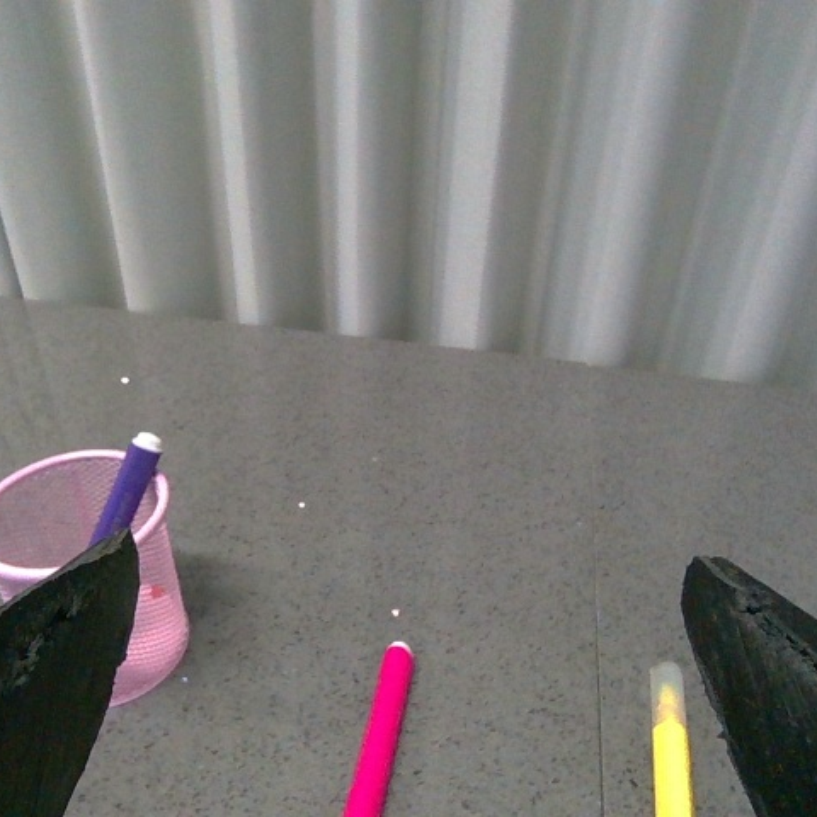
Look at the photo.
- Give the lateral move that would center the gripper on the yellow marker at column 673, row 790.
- I'd say 12.6 centimetres right.
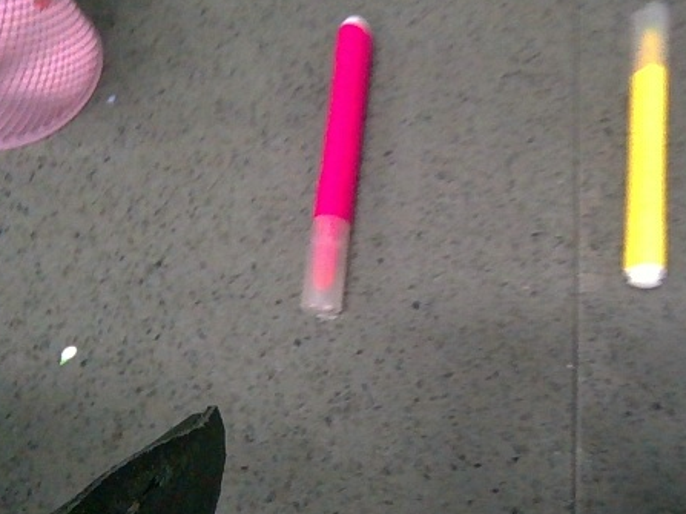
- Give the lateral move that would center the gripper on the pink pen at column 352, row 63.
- I'd say 3.8 centimetres left.
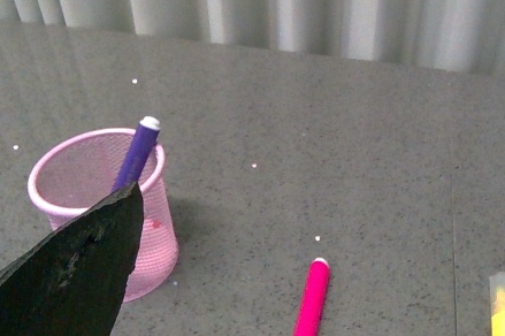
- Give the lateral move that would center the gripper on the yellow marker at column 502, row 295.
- I'd say 14.3 centimetres right.
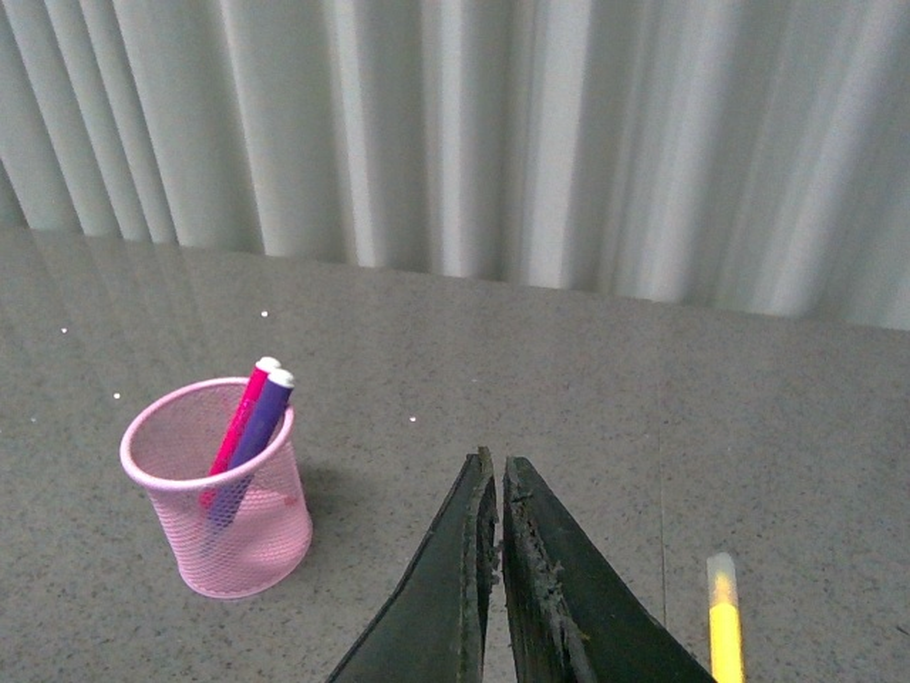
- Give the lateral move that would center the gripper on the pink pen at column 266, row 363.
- I'd say 11.4 centimetres left.
